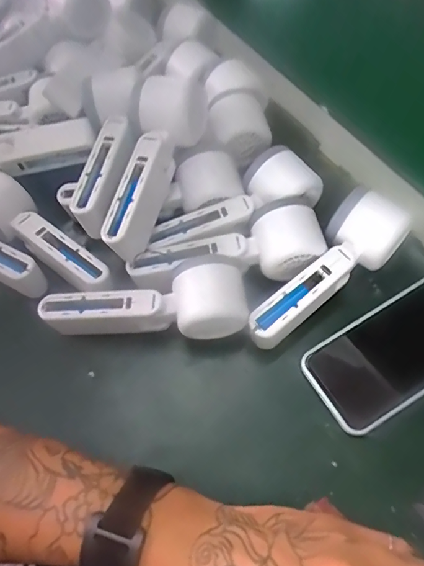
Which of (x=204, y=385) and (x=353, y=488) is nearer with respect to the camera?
(x=353, y=488)

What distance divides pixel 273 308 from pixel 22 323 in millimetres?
256

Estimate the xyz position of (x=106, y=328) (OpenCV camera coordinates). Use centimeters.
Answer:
(-9.0, 3.9, 37.0)

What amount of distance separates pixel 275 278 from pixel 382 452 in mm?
158

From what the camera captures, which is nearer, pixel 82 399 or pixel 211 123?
pixel 82 399

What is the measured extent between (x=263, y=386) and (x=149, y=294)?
12.0cm

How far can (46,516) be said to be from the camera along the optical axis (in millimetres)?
260

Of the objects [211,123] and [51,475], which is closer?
[51,475]

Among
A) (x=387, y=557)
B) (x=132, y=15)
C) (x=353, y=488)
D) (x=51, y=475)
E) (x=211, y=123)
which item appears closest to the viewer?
(x=387, y=557)

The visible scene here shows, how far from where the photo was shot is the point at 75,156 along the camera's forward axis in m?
0.435

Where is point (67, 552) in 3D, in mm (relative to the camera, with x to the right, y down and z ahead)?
(-83, 155, 250)

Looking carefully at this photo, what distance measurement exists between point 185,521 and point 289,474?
106mm

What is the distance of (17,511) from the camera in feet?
0.862

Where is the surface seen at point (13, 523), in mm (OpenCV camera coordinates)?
(-119, 145, 261)

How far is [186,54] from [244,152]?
0.457ft

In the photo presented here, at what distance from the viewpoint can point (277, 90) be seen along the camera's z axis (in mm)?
477

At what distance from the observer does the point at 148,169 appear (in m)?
0.355

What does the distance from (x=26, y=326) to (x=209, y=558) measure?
29.7 centimetres

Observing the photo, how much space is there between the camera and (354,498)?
1.041 feet

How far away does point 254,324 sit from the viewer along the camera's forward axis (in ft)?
1.118

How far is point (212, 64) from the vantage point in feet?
1.501

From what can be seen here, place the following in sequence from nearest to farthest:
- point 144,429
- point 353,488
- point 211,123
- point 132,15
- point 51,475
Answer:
point 51,475
point 353,488
point 144,429
point 211,123
point 132,15

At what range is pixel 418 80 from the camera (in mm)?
505
